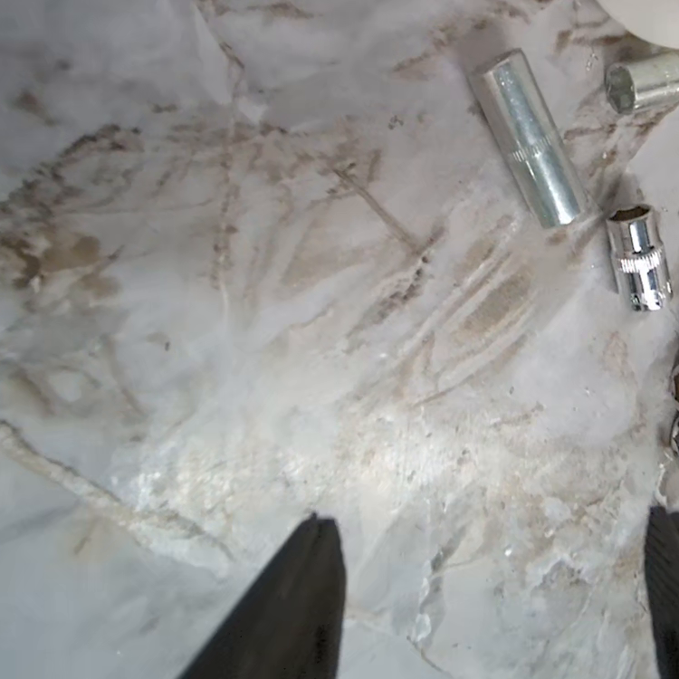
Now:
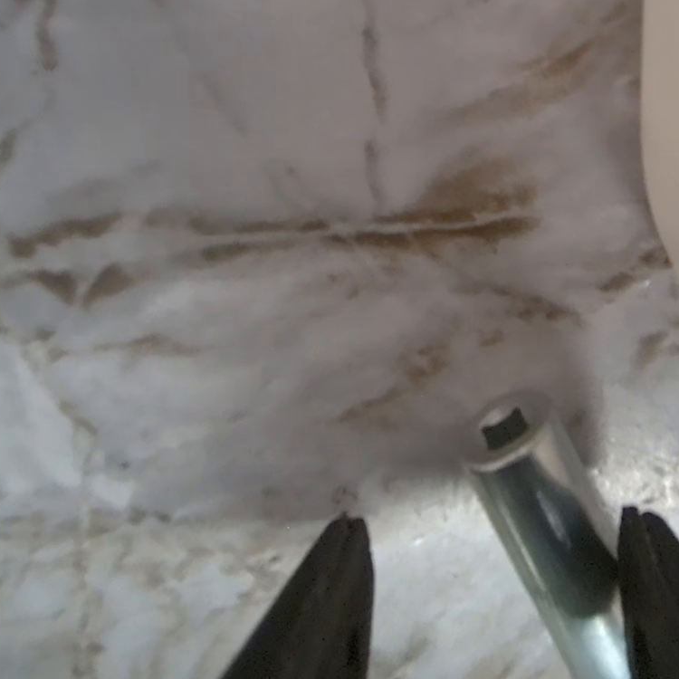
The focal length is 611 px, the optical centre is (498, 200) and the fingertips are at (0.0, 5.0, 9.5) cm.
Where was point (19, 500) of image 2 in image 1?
[188, 113]
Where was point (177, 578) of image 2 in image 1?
[289, 177]
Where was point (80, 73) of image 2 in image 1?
out of view
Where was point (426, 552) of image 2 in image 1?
[443, 165]
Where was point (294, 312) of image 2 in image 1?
out of view
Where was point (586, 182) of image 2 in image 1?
out of view
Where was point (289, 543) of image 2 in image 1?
[361, 154]
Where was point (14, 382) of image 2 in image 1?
[192, 27]
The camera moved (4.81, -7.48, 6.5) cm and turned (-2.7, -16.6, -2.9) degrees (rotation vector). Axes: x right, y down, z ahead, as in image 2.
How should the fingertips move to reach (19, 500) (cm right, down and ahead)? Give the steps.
In image 1: (188, 113)
Lens distortion: small
With the camera's turn undone = (188, 113) rotated by (2.7, 16.6, 2.9) degrees = (390, 83)
Shift in y = 83 - 500 = -417 px
Pixels from centre = 83 - 200 = -117 px
Depth = (focal length * move down - pixels from centre * move ahead) / shift = (611 * (-7.48) - (-117) * 6.5) / (-417) = (-4570.28 - (-760.5)) / (-417) = -3809.78 / (-417) = 9.1 cm
Right of the camera ~ -7.2 cm
Down from the camera ~ 4.2 cm
Offset = (right, down, depth) - fingertips = (-7.2, 4.2, 9.1) - (0.0, 5.0, 9.5) = (-7.2, -0.8, -0.4) cm
Is that point where the fingertips would close? no
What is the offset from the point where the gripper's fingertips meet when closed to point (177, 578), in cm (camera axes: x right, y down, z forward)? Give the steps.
In image 1: (289, 177)
Lens distortion: small
With the camera's turn undone = (289, 177) rotated by (2.7, 16.6, 2.9) degrees = (475, 144)
Shift in y = 144 - 578 = -434 px
Pixels from centre = 144 - 200 = -56 px
Depth = (focal length * move down - pixels from centre * move ahead) / shift = (611 * (-7.48) - (-56) * 6.5) / (-434) = (-4570.28 - (-364)) / (-434) = -4206.28 / (-434) = 9.7 cm
Right of the camera ~ -5.1 cm
Down from the camera ~ 5.6 cm
Offset = (right, down, depth) - fingertips = (-5.1, 5.6, 9.7) - (0.0, 5.0, 9.5) = (-5.1, 0.6, 0.2) cm
Is that point where the fingertips would close? no
